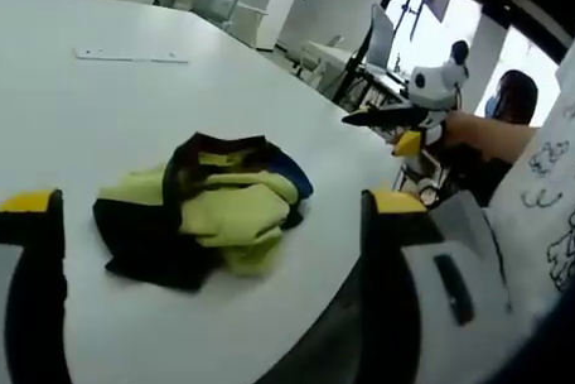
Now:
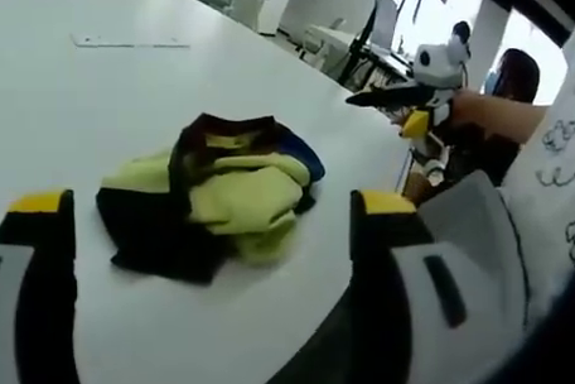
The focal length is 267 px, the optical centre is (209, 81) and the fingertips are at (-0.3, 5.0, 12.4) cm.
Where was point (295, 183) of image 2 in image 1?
[283, 201]
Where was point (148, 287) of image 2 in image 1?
[139, 293]
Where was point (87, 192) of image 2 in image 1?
[84, 201]
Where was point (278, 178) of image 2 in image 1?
[266, 196]
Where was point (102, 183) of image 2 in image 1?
[99, 194]
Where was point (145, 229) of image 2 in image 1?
[139, 238]
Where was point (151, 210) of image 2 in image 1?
[145, 221]
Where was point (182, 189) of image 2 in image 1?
[175, 203]
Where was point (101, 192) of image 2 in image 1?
[97, 202]
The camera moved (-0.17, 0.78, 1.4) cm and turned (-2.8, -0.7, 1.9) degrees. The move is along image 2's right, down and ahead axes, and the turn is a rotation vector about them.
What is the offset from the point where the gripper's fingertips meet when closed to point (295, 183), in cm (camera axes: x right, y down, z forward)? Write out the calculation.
Match in image 1: (283, 201)
Lens distortion: too large to triangulate
Depth: about 24.4 cm
Right of the camera: about 8.6 cm
Down from the camera: about 10.2 cm
From the fingertips = (right, down, depth) - fingertips = (8.6, 10.2, 24.4) - (-0.3, 5.0, 12.4) = (8.9, 5.2, 12.0) cm
Would the fingertips close on that exact spot? no
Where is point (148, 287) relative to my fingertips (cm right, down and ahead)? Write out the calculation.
Match in image 1: (139, 293)
Lens distortion: too large to triangulate
Depth: about 16.2 cm
Right of the camera: about -4.9 cm
Down from the camera: about 16.5 cm
From the fingertips = (right, down, depth) - fingertips = (-4.9, 16.5, 16.2) - (-0.3, 5.0, 12.4) = (-4.6, 11.5, 3.8) cm
Would the fingertips close on that exact spot? no
